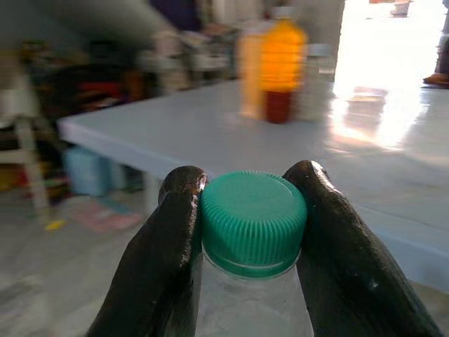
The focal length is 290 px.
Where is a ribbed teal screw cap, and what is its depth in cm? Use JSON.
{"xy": [253, 210], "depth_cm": 7.3}
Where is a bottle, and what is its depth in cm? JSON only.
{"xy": [284, 43], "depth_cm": 50.7}
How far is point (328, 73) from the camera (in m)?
0.535
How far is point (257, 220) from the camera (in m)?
0.069
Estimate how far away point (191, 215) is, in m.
0.069
